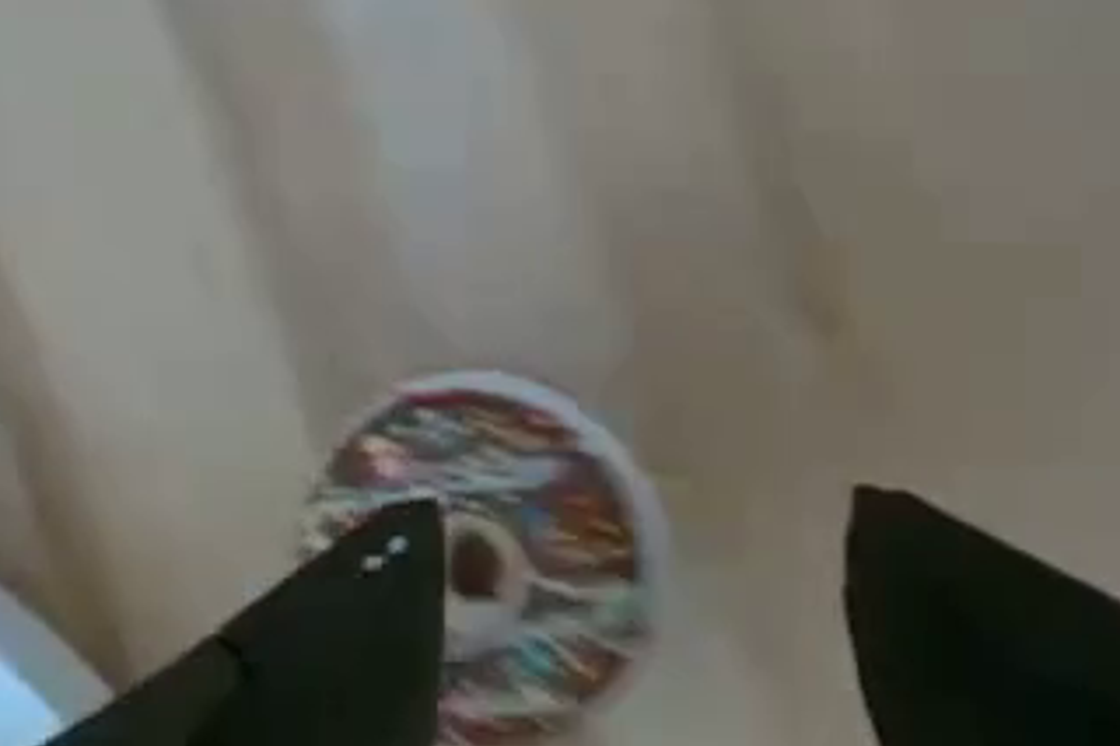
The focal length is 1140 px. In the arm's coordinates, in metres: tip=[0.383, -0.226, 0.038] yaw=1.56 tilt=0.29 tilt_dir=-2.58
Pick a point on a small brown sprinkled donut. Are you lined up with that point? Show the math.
Small brown sprinkled donut: at (484, 555)
Spot straight below the gripper: (659, 431)
Error right in the image ≈ -0.021 m
Error up in the image ≈ -0.014 m
Image right, in the arm's axes = (cos(yaw), sin(yaw)) = (cos(1.56), sin(1.56)) = (0.011, 1.000)
Image up, in the arm's axes = (-sin(yaw), cos(yaw)) = (-1.000, 0.011)
Move = error right * image right + error up * image up = -0.021 * (0.011, 1.000) + (-0.014) * (-1.000, 0.011) = (0.014, -0.021) m
Goal = tip + move = (0.383, -0.226) + (0.014, -0.021) = (0.397, -0.247) m
Distance to move = sqrt(0.014^2 + (-0.021)^2) = 0.025 m
Lined up (within 0.02 m)? 0.025 >= 0.02, so no
